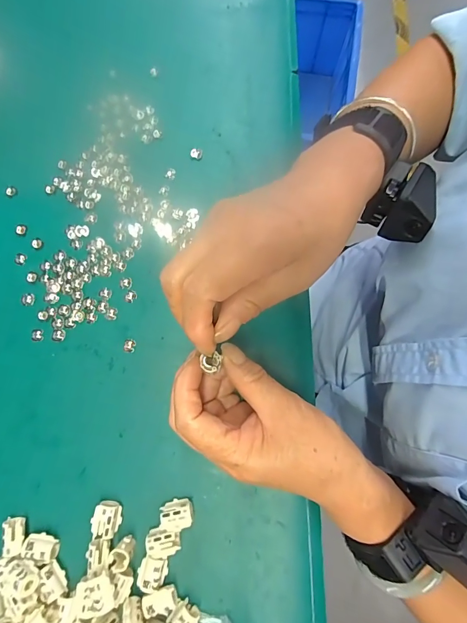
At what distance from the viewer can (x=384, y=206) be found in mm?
259

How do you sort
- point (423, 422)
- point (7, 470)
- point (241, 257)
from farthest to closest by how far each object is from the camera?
point (7, 470), point (423, 422), point (241, 257)

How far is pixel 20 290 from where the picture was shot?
1.001 ft

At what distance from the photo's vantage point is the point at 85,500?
0.275 metres

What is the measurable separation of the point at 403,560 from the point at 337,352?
220mm

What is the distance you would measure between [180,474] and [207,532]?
4.4cm

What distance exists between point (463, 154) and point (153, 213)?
249 millimetres

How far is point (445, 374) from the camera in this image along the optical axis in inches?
9.02

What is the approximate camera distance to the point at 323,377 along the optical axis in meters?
0.433

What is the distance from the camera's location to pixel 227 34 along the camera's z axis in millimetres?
329

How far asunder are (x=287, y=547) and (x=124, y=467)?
132 mm

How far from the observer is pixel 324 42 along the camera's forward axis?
3.496ft

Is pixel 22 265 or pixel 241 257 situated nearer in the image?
pixel 241 257

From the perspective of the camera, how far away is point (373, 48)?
4.198 ft

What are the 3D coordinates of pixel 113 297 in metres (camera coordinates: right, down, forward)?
(-0.097, -0.011, 0.301)

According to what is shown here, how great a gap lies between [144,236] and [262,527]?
0.241 metres

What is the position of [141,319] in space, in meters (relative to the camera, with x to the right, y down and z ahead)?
(-0.074, 0.006, 0.299)

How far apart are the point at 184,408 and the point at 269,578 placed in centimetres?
14.8

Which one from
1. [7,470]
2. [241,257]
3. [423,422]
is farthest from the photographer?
[7,470]

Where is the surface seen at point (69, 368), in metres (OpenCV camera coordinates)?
(-0.129, 0.045, 0.292)

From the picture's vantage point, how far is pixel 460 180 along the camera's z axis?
0.819ft

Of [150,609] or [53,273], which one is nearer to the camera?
[150,609]
